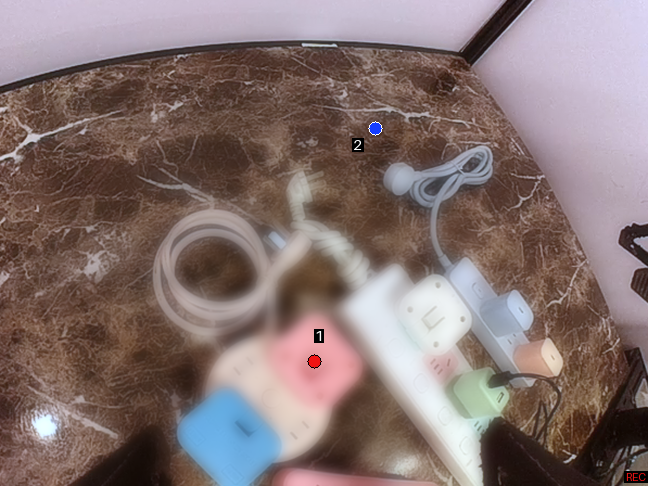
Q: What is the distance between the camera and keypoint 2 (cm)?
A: 46.4 centimetres.
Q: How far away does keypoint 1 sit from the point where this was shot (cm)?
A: 26.9 centimetres.
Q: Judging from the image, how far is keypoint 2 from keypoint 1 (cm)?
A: 31.5 centimetres.
